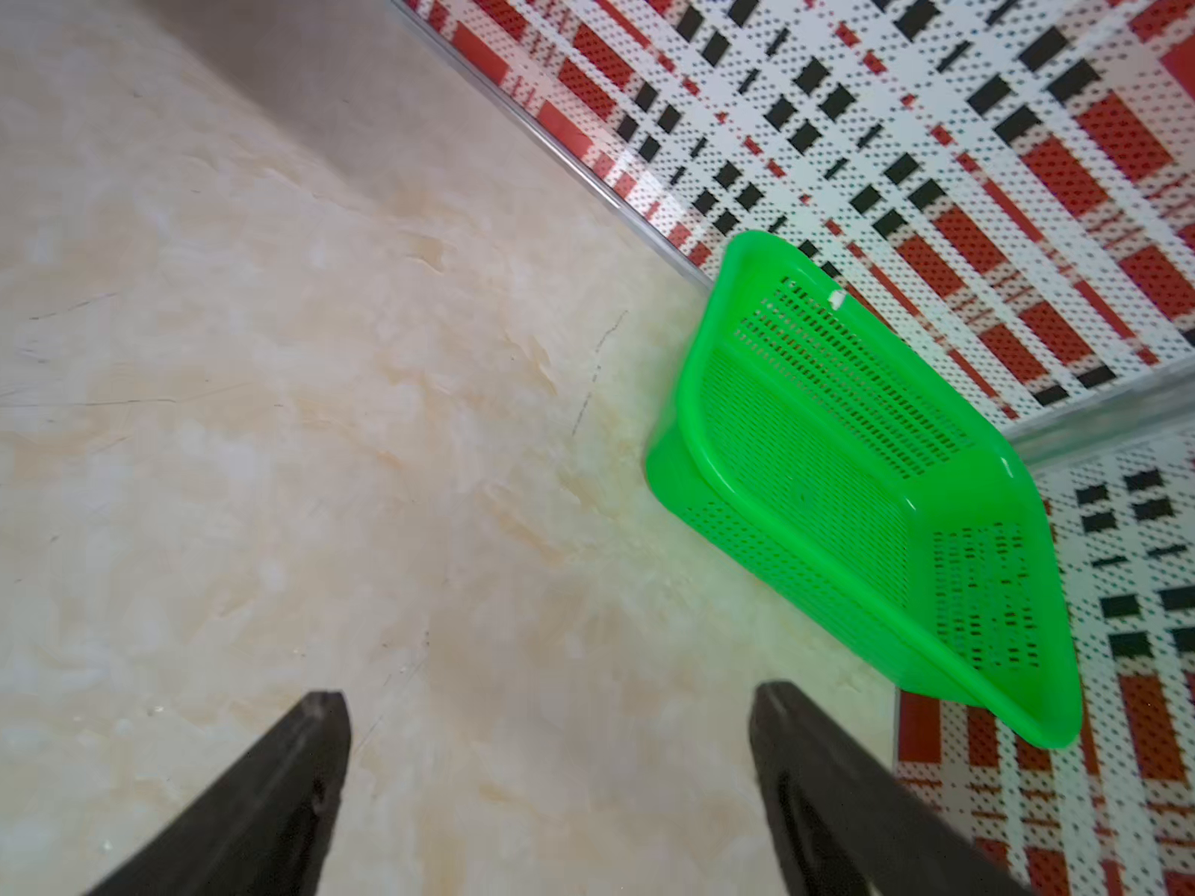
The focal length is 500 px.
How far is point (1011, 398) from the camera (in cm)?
50.8
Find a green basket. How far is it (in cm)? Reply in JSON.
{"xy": [821, 458], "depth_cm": 51.6}
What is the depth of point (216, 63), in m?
0.392
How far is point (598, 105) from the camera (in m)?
0.522
